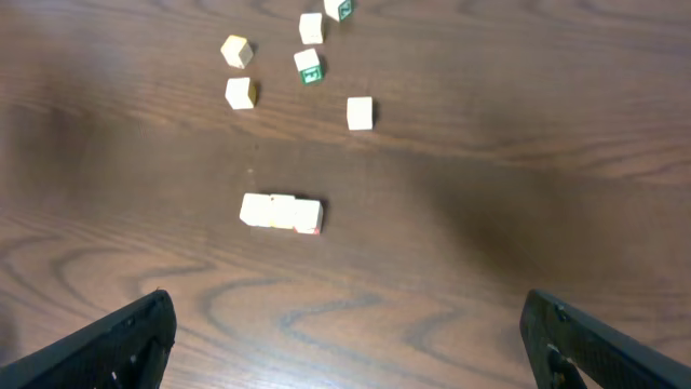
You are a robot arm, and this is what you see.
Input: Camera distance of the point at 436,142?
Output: approximately 17.3 in
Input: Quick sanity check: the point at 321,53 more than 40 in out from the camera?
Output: no
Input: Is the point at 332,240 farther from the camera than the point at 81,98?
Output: no
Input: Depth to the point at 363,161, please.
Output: approximately 17.3 in
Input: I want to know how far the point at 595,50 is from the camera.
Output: approximately 18.3 in
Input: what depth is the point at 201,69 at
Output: approximately 20.9 in
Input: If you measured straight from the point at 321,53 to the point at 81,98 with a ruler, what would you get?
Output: approximately 14.9 in
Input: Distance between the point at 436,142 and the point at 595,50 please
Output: approximately 10.1 in
